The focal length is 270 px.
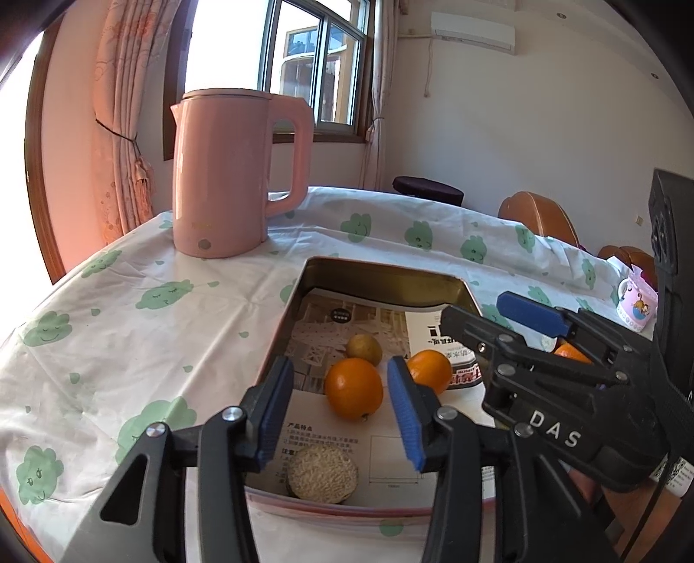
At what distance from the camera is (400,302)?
0.258m

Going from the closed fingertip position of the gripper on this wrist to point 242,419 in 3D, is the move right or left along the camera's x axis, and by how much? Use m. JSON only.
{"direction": "left", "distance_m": 0.030}

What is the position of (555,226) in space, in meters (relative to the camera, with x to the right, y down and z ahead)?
(1.131, -0.367, 1.006)

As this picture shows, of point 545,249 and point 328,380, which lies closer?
point 328,380

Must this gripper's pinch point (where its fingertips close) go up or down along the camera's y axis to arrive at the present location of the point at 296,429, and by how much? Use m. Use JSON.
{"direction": "down", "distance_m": 0.047}

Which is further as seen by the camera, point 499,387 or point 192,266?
point 192,266

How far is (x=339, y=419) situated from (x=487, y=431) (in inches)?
4.18

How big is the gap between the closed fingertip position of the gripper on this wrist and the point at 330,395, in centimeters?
3.0

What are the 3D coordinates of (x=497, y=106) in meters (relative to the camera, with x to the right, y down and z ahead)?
(1.406, -1.692, 1.587)

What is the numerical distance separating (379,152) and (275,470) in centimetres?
237.9

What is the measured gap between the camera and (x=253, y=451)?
6.3 centimetres

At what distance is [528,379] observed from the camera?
0.070m

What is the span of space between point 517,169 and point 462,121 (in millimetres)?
658

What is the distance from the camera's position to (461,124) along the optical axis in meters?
1.837

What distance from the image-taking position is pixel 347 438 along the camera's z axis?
0.145 meters

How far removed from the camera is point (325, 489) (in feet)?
0.309

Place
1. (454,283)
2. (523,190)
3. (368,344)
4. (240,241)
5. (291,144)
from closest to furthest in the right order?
(368,344), (454,283), (240,241), (291,144), (523,190)

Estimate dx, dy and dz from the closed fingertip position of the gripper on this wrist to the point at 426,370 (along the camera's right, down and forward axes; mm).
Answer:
(57, 13, 30)

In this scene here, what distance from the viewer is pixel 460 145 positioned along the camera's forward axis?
1.947 metres

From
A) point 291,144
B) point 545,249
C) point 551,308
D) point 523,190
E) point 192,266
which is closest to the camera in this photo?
point 551,308

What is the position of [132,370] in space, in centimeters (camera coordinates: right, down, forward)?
(-16.3, 5.8, 15.6)

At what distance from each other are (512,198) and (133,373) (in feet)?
6.946

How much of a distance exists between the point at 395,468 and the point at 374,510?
61mm

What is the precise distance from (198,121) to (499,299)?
34.3cm

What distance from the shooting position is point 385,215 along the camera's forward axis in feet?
1.277

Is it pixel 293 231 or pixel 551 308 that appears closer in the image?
pixel 551 308

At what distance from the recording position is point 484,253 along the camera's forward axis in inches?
14.63
